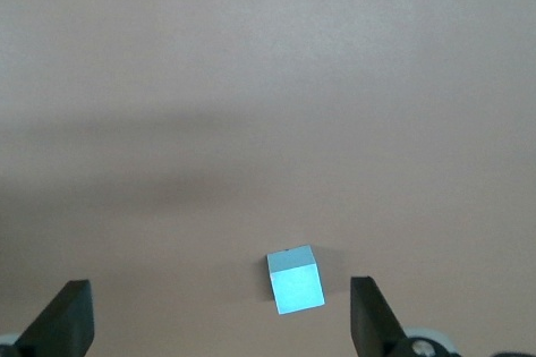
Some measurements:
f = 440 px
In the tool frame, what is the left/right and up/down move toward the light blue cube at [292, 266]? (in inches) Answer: 2.6in to the right, then 6.7in down
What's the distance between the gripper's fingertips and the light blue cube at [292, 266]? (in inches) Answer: Approximately 16.8in
